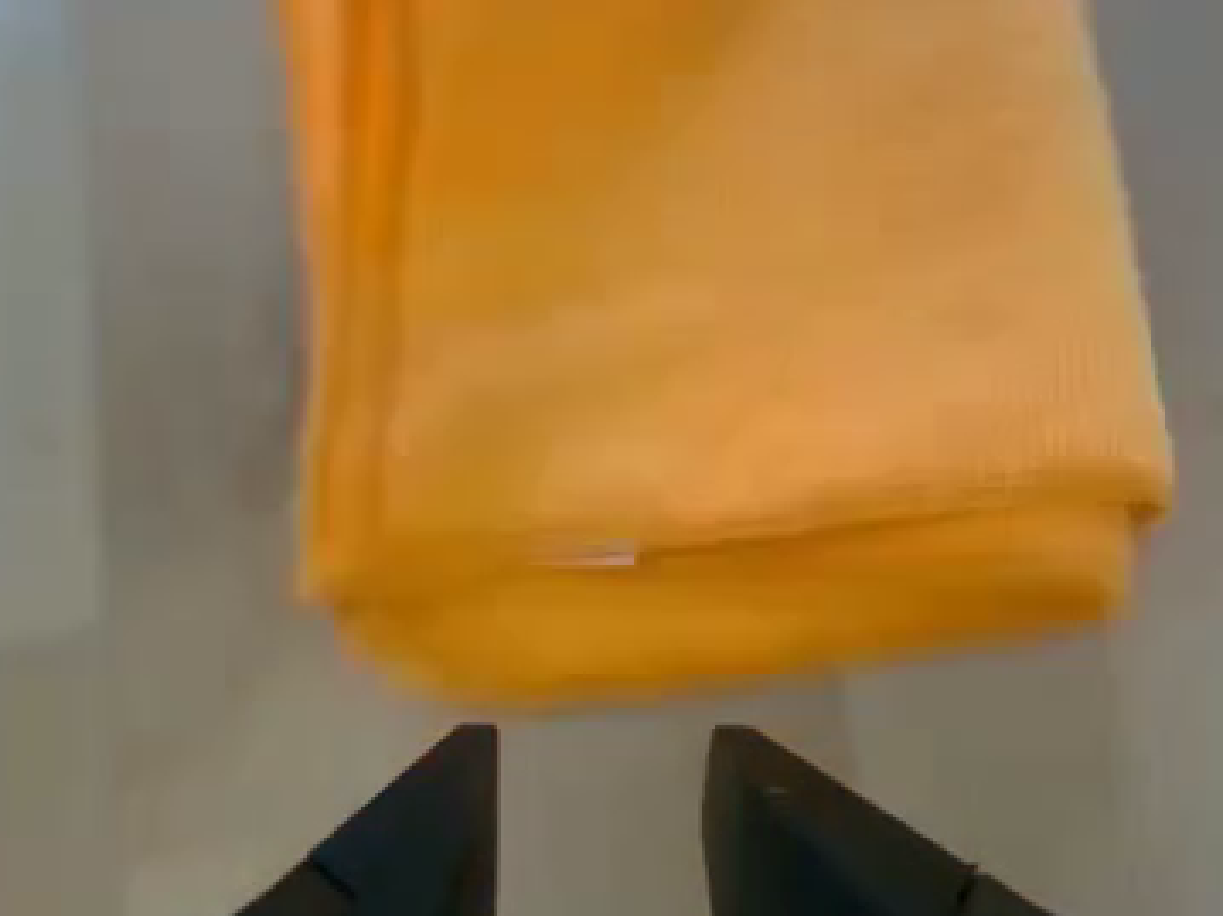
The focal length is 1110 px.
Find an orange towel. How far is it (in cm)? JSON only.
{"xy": [737, 420], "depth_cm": 19.5}
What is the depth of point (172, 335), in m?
0.23
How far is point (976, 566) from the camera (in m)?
0.19
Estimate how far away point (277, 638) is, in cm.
21.6
